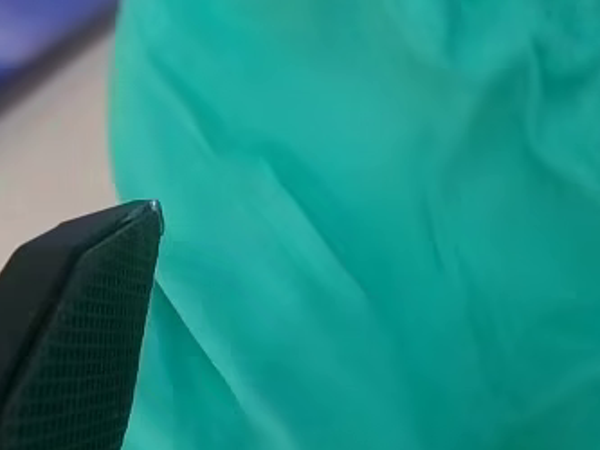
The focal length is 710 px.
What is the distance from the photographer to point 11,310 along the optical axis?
0.071 metres

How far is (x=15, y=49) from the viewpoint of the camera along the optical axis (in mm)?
416

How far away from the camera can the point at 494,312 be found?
193 millimetres

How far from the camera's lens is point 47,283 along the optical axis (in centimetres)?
7.4

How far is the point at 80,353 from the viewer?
0.076 m

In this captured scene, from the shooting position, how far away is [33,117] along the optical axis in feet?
1.420

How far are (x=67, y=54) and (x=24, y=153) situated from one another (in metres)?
0.090

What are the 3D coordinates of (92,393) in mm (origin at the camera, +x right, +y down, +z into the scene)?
(-22, 18, 80)

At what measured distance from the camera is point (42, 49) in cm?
42.8

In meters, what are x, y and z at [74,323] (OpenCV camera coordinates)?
(-0.023, 0.010, 0.076)

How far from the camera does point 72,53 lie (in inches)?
18.42

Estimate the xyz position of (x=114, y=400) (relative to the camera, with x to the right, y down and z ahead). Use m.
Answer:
(-0.021, 0.020, 0.087)

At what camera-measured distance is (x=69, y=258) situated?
0.078 m
